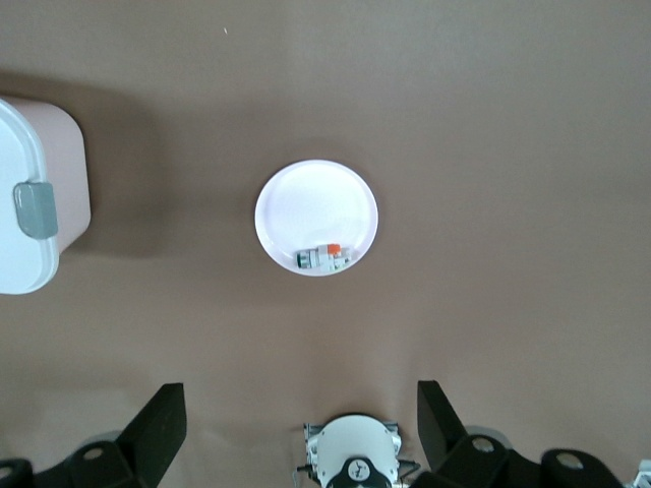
Please say distance from gripper finger tip until the white plate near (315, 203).
around 44.6 cm
